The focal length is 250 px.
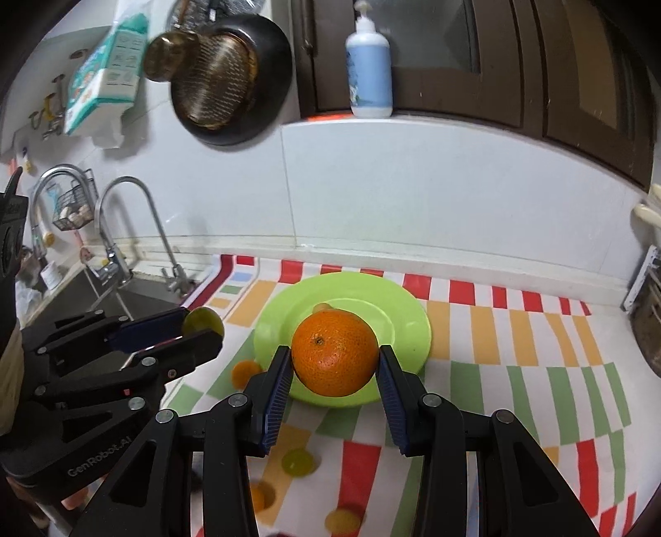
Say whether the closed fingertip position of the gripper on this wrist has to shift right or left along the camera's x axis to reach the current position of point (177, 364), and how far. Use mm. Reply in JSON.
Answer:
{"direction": "left", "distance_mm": 73}

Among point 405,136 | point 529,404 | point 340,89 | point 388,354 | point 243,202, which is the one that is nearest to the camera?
point 388,354

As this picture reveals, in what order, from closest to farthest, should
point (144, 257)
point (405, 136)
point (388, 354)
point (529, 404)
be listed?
point (388, 354)
point (529, 404)
point (405, 136)
point (144, 257)

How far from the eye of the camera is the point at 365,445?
206mm

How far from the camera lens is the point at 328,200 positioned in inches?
14.47

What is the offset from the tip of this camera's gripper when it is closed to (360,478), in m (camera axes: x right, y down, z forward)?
(0.022, 0.138, 0.049)

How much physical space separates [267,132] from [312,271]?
9.20 inches

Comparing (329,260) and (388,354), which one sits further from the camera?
(329,260)

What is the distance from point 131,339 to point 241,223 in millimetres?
354

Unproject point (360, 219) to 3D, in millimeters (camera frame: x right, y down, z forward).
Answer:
(40, -97, 374)

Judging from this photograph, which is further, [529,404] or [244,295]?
[244,295]

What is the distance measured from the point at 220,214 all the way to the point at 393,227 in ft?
1.015

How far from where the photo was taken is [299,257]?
426 mm

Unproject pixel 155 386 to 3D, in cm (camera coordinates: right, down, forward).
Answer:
(-7.1, 4.1, 7.7)

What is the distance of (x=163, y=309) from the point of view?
0.410m

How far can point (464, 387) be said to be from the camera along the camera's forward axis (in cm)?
24.2

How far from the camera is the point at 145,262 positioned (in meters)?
0.544

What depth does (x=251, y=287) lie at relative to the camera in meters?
0.419

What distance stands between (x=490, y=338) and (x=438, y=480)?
310 millimetres

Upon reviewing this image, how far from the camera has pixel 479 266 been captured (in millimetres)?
351

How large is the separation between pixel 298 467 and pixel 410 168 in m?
0.365

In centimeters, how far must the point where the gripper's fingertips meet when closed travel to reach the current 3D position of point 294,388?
14.4

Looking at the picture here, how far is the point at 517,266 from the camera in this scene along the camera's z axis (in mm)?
336

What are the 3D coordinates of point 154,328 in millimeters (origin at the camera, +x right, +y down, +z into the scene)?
(-109, 27, 125)

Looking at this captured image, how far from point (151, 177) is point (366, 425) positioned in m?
0.595

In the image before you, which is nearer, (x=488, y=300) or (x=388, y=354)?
(x=388, y=354)

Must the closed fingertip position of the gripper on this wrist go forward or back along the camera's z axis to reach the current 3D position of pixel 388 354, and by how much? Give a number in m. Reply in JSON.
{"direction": "back", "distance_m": 0.022}
